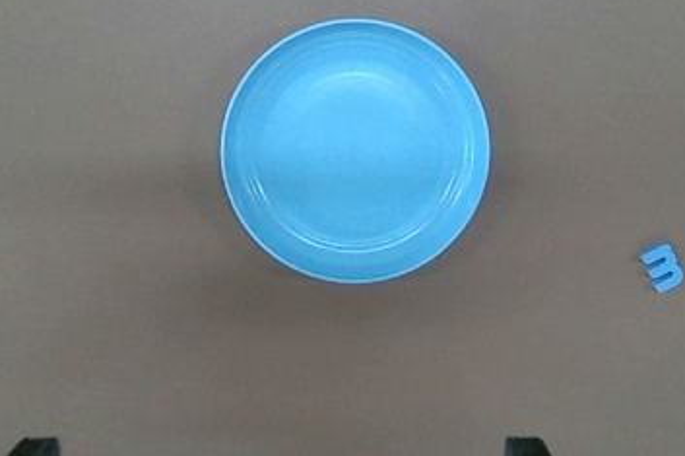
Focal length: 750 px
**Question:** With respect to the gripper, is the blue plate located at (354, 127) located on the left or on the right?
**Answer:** I'd say right.

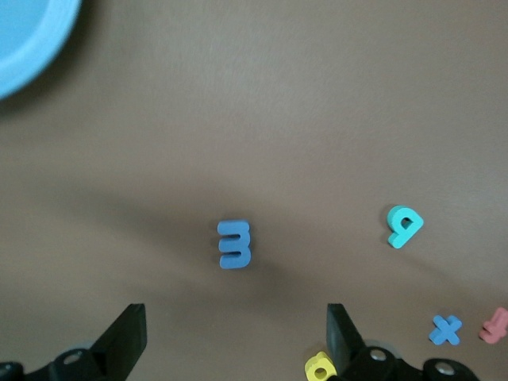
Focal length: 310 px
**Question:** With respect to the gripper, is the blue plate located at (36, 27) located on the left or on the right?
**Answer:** I'd say left.

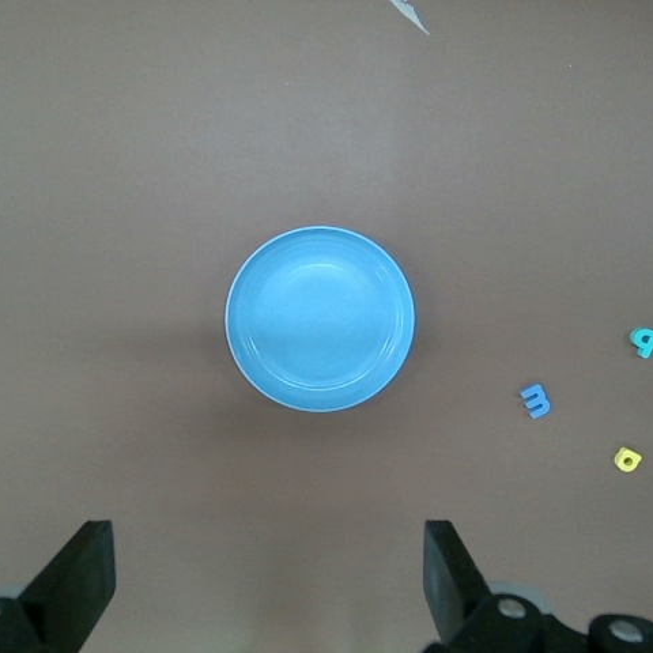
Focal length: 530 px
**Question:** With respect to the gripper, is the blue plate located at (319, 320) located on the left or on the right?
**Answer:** I'd say right.

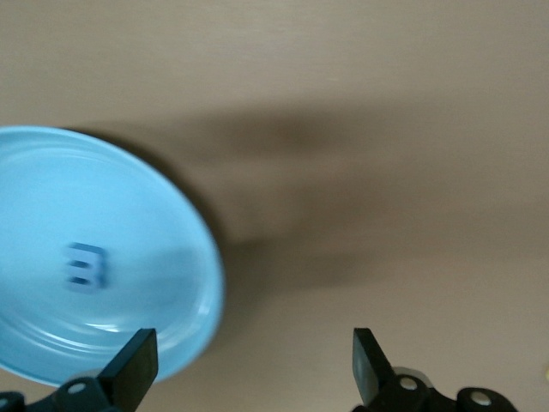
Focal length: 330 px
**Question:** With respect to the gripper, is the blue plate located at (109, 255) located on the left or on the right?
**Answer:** I'd say left.

